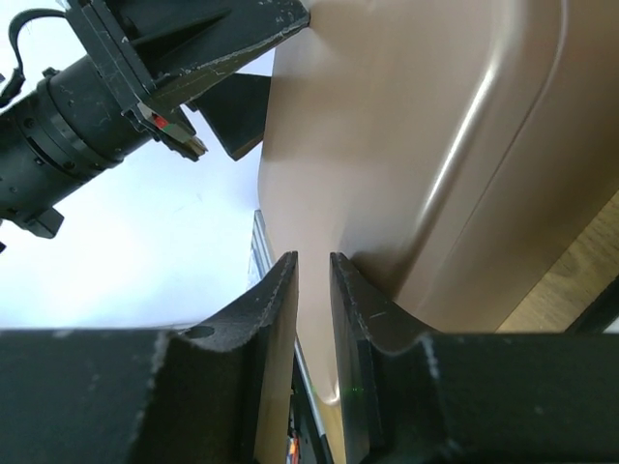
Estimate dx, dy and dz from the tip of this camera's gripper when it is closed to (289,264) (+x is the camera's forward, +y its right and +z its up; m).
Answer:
(-0.005, -0.008, 0.005)

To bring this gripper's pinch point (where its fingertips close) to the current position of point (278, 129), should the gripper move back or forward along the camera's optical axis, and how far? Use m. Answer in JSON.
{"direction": "forward", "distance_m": 0.093}

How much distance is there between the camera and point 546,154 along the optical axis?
95mm

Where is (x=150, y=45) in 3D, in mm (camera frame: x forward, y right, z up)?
(186, -81, 94)

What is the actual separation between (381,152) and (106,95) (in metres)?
0.173

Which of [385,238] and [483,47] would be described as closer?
[483,47]

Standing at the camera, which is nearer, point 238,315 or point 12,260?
point 238,315

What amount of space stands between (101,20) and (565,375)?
221 millimetres

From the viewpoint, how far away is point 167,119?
0.194 m

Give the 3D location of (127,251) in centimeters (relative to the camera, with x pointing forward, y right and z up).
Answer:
(63.0, -31.3, -2.9)

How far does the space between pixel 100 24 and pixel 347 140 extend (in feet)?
0.441

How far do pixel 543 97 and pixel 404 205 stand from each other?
1.67 inches

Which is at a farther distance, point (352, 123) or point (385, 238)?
point (352, 123)

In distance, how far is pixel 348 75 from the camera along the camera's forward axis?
0.474ft

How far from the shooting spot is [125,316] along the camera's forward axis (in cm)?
73.4

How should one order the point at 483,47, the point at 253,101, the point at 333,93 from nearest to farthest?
the point at 483,47
the point at 333,93
the point at 253,101

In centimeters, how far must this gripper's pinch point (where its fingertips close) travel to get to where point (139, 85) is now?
12.3

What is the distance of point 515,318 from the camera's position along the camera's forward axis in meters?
0.152

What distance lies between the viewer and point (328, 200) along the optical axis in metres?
0.164

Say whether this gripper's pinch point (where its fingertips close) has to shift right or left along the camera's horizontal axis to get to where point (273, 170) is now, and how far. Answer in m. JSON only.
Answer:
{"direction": "left", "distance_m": 0.026}

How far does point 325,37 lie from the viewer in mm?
166

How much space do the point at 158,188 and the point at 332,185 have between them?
0.474 meters

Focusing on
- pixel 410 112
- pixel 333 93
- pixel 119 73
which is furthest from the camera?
pixel 119 73

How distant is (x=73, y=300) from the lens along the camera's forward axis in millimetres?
672

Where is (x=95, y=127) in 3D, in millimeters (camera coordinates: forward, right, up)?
(216, -126, 62)

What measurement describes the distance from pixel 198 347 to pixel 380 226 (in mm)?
89

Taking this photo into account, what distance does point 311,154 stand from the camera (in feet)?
0.601
